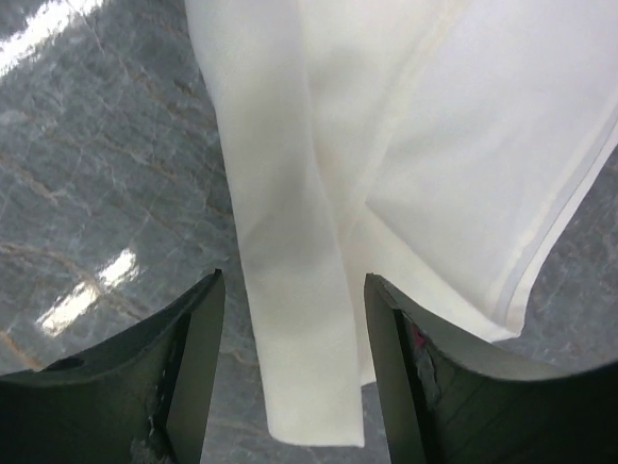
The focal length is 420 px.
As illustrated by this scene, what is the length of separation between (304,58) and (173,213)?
87 millimetres

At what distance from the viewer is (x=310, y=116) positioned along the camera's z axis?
0.551ft

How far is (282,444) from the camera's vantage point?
0.24 meters

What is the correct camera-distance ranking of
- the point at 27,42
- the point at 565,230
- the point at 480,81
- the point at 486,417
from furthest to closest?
the point at 565,230, the point at 480,81, the point at 27,42, the point at 486,417

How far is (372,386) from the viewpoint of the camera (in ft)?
0.80

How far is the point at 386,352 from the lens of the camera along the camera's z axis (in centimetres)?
11.3

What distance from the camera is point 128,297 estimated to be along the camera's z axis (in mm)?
184

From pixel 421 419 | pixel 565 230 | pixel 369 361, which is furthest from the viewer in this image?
pixel 565 230

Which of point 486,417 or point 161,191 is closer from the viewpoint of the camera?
point 486,417

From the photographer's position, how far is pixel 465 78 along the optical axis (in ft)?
0.66

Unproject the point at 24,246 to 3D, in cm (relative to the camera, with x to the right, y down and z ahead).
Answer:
(-11.5, 0.6, 16.4)

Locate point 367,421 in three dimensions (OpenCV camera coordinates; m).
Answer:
(0.035, 0.115, 0.253)

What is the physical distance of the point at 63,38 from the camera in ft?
0.48

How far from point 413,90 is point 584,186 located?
133 mm

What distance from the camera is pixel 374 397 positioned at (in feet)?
0.81

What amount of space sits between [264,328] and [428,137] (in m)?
0.12

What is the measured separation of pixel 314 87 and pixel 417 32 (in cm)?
5.5

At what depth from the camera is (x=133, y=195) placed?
171 mm

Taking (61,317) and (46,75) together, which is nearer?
(46,75)

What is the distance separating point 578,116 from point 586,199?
0.05 m

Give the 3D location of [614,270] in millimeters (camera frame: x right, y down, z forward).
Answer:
(205, 26, 282)

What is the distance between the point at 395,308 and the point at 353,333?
8.6cm

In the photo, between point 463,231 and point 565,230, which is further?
point 565,230
